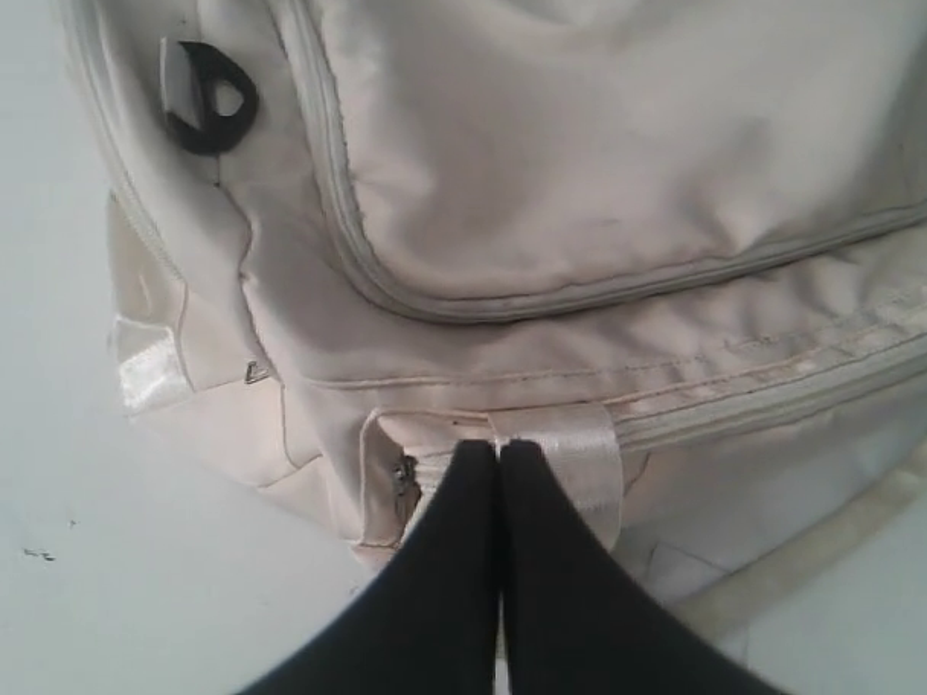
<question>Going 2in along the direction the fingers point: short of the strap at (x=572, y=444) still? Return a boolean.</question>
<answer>True</answer>
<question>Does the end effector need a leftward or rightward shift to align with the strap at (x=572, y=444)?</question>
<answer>Right.</answer>
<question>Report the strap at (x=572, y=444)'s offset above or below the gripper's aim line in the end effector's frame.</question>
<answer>1.9in down.</answer>
